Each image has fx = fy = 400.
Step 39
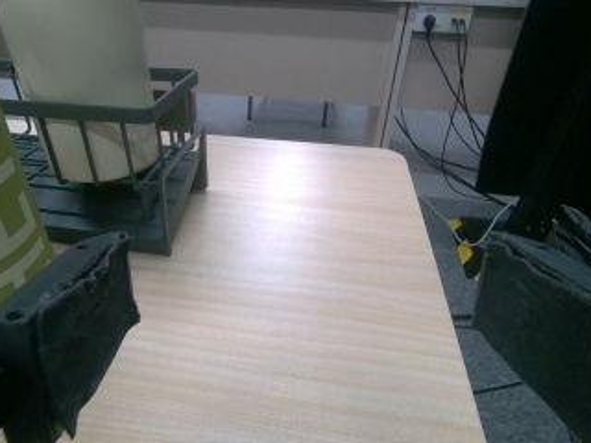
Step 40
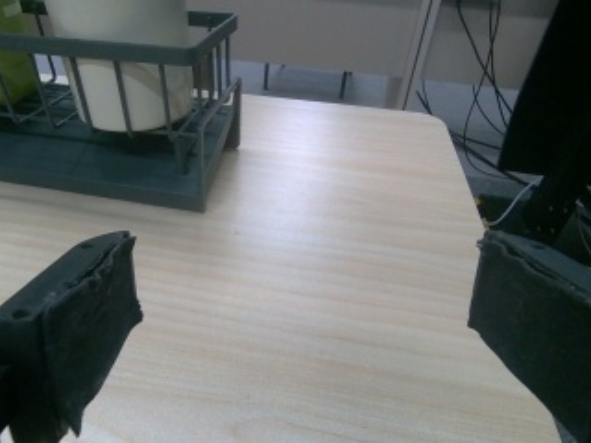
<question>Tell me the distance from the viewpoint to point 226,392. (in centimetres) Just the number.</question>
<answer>16.9</answer>
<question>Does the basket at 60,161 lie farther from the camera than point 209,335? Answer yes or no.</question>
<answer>yes</answer>
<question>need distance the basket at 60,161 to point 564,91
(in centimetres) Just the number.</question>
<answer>132.1</answer>
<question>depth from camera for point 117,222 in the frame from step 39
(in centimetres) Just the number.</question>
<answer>27.8</answer>
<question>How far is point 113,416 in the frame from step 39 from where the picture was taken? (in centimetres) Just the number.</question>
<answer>18.0</answer>
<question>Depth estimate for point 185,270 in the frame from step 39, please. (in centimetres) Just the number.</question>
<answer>26.6</answer>
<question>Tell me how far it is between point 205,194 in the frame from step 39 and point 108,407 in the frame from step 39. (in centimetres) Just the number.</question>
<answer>20.0</answer>
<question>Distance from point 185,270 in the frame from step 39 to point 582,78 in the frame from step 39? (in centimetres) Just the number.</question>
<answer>122.9</answer>
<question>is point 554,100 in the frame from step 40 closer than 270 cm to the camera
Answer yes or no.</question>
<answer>yes</answer>
